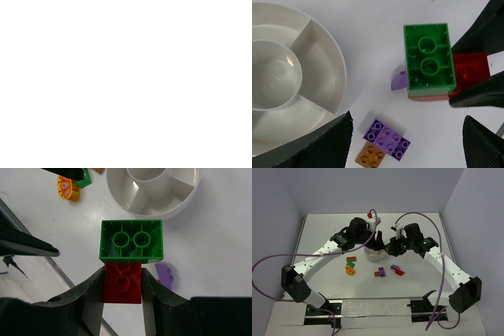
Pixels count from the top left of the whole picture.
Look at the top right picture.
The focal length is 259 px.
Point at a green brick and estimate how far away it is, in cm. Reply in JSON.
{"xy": [429, 57], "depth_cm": 18.1}
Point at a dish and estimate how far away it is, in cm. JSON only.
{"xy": [323, 53], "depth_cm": 33.0}
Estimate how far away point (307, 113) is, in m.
0.322
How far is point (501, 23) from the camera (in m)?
0.171
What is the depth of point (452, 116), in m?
0.431
